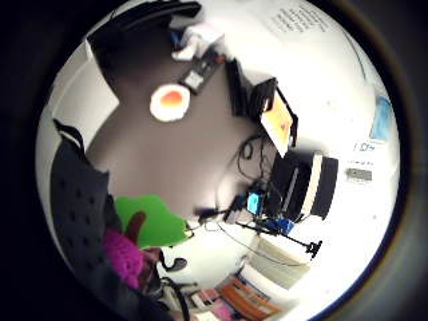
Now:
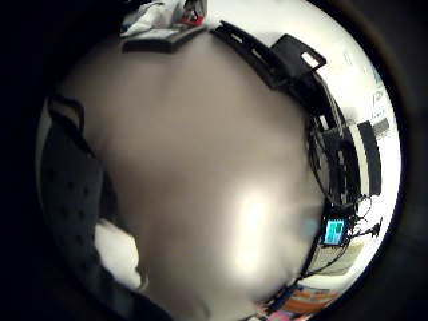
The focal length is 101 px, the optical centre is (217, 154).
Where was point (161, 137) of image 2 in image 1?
[186, 121]
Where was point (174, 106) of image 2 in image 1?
[190, 115]
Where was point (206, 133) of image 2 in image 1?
[196, 123]
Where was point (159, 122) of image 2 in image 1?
[186, 118]
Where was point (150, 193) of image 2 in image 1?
[181, 132]
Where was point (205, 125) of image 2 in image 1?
[196, 121]
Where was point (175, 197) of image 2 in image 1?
[186, 134]
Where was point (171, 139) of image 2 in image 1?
[188, 123]
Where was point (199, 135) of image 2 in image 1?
[194, 124]
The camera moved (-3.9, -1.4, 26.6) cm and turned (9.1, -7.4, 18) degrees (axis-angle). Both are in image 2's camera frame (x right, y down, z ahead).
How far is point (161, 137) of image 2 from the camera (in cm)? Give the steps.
Same point in image 1: (186, 121)
Lens distortion: too large to triangulate
Depth: about 6.3 cm
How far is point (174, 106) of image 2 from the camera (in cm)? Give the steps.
Same point in image 1: (190, 115)
Lens distortion: too large to triangulate
Depth: about 7.2 cm
